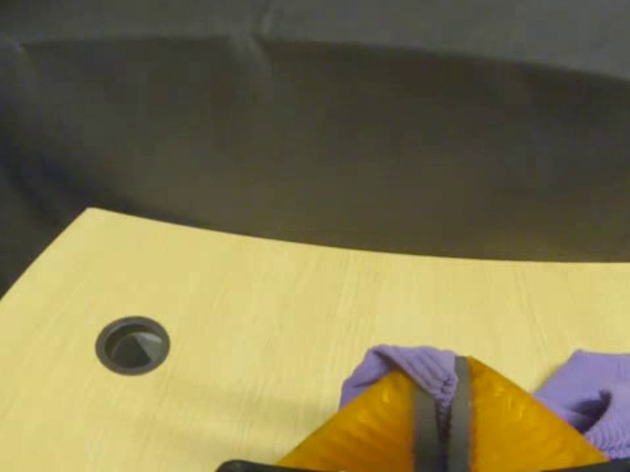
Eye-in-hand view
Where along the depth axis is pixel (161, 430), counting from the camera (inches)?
8.3 inches
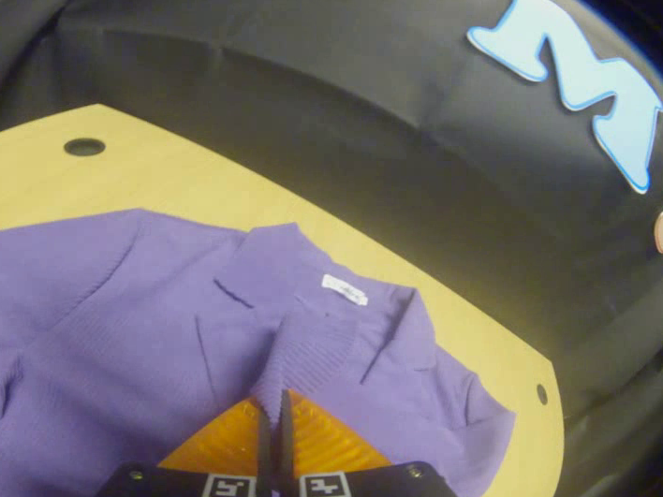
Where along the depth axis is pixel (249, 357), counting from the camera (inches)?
6.9 inches
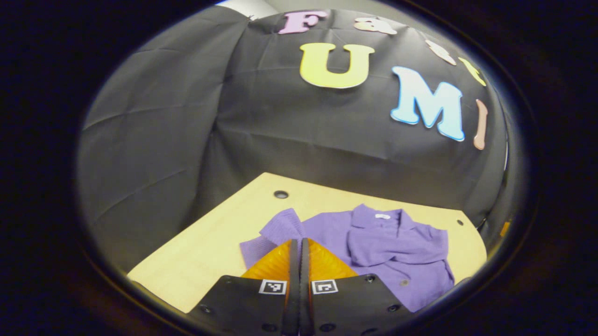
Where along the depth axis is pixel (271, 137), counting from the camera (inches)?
27.4 inches
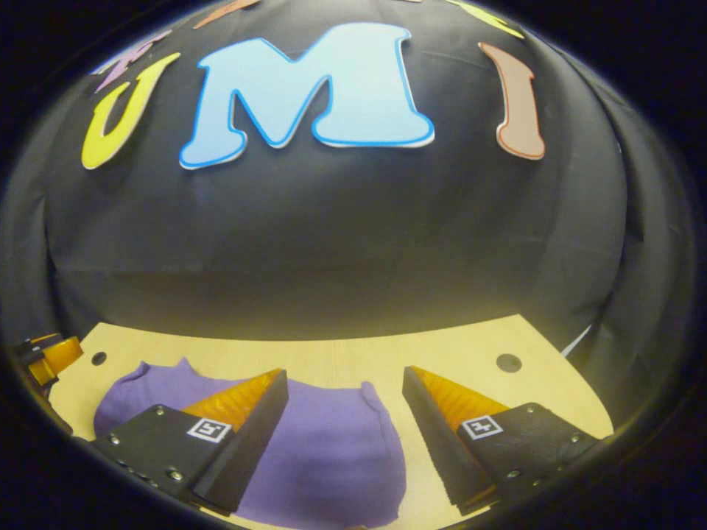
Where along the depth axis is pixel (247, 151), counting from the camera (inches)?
10.1 inches
